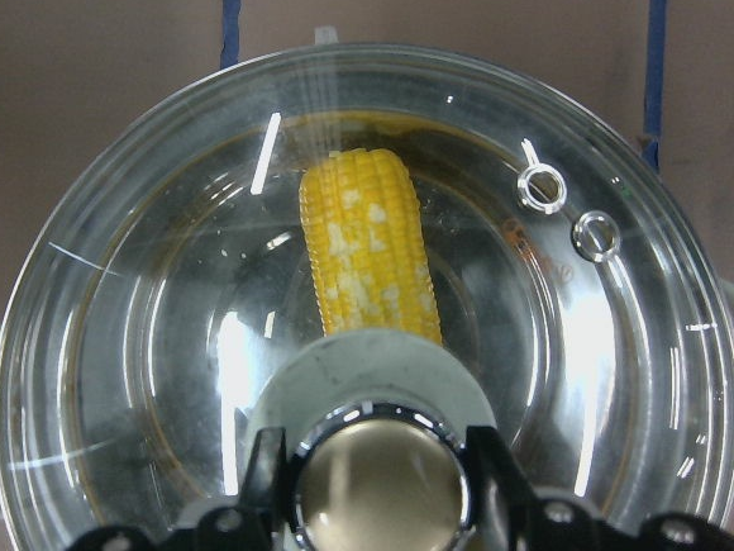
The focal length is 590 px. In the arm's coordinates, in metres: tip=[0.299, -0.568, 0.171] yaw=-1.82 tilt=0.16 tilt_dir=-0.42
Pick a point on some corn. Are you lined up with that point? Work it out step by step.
Corn: pixel (358, 199)
Spot straight below the gripper: (374, 459)
Error right in the picture ≈ 0.002 m
Error up in the picture ≈ 0.080 m
Picture right, in the arm's axes = (cos(yaw), sin(yaw)) = (cos(-1.82), sin(-1.82)) = (-0.247, -0.969)
Picture up, in the arm's axes = (-sin(yaw), cos(yaw)) = (0.969, -0.247)
Move = error right · picture right + error up · picture up = 0.002 · (-0.247, -0.969) + 0.080 · (0.969, -0.247) = (0.077, -0.022) m
Goal = tip + move = (0.299, -0.568) + (0.077, -0.022) = (0.376, -0.590) m
Length of the move = √(0.077² + (-0.022)²) = 0.080 m
Lined up (within 0.02 m)? 0.080 ≥ 0.02, so no
